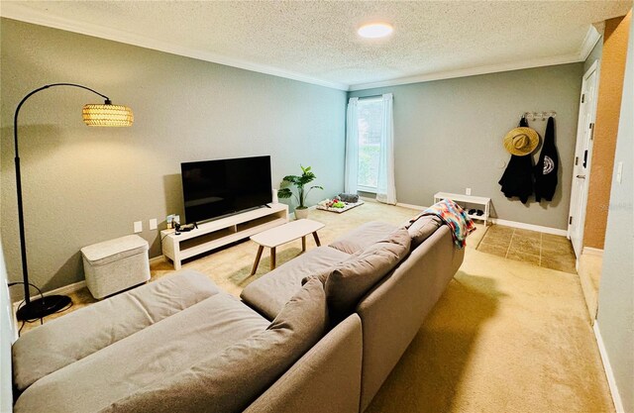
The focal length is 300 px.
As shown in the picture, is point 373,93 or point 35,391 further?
point 373,93

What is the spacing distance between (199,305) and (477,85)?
16.0ft

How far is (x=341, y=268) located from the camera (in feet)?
4.62

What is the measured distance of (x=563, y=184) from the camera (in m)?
4.11

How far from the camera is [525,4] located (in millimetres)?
2312

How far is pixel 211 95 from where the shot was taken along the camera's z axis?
12.2 ft

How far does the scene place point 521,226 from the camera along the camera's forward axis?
4.51 metres

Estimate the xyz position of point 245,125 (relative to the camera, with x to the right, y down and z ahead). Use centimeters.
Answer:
(-100, -113, 417)

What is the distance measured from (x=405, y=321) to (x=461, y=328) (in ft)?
2.59

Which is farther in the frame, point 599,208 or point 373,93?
point 373,93

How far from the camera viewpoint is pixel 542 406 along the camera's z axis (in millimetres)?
1593

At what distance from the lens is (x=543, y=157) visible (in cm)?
412

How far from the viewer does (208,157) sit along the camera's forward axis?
3805 mm

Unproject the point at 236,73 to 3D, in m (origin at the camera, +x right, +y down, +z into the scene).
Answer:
(-1.06, -1.75, 3.96)

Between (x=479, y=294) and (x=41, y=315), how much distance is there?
3676 millimetres

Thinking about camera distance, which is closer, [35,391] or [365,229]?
[35,391]

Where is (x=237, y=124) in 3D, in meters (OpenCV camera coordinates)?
(-1.08, -1.11, 4.06)

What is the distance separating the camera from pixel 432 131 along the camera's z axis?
520cm

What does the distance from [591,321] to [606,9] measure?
247cm

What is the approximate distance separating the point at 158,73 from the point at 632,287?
410cm

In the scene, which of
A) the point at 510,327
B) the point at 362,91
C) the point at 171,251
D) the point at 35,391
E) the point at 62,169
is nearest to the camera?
the point at 35,391

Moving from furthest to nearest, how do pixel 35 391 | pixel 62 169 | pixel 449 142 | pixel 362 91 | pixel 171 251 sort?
1. pixel 362 91
2. pixel 449 142
3. pixel 171 251
4. pixel 62 169
5. pixel 35 391

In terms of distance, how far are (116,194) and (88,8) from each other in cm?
160
